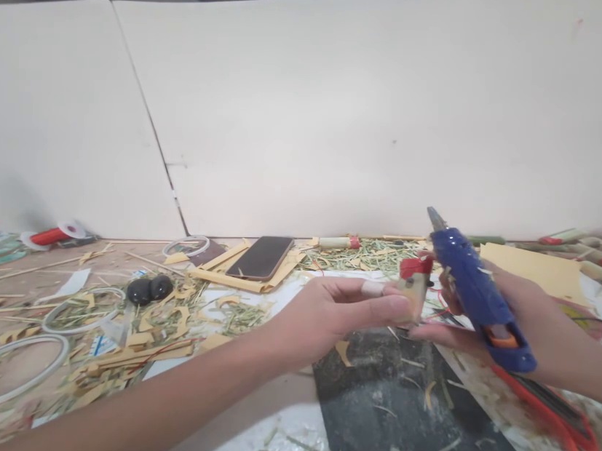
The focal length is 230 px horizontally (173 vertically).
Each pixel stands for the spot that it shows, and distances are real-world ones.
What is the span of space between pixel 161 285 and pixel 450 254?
38.9 centimetres

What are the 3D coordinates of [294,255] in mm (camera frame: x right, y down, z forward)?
(-11, 75, 431)

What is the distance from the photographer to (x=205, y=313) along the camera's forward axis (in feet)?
1.036

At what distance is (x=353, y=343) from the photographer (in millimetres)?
259

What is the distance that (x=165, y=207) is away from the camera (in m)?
0.488

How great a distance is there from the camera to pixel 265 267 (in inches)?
15.44

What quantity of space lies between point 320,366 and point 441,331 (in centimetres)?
15.0

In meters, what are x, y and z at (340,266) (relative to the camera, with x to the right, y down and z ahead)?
(0.072, 0.097, 0.401)

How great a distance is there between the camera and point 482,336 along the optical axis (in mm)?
132

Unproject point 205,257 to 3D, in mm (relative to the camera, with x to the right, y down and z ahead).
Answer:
(-178, 82, 452)

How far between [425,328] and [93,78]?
616mm

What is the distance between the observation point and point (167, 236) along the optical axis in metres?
0.526

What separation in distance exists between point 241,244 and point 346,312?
36.4 cm

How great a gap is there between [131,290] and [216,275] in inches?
4.40

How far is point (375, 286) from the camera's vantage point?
178mm

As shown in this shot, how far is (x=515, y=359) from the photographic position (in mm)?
115

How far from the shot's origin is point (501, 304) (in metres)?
0.122

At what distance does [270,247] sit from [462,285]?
1.212ft
